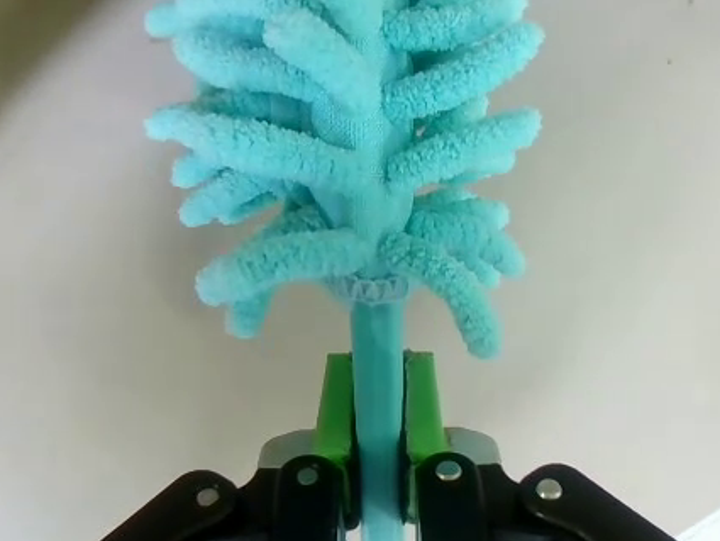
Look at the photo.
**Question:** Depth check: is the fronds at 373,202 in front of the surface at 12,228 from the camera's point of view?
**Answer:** Yes

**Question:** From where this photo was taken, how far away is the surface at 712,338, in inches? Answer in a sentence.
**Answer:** The surface at 712,338 has a depth from the camera of 10.5 in.

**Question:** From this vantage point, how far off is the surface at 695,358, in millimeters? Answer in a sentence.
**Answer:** The surface at 695,358 is at a depth of 270 mm.

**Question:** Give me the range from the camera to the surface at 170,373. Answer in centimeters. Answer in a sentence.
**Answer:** The camera sees the surface at 170,373 at a depth of 25.0 cm.

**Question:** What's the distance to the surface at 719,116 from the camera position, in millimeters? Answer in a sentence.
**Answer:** The camera sees the surface at 719,116 at a depth of 219 mm.

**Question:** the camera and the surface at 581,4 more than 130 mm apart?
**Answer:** Yes

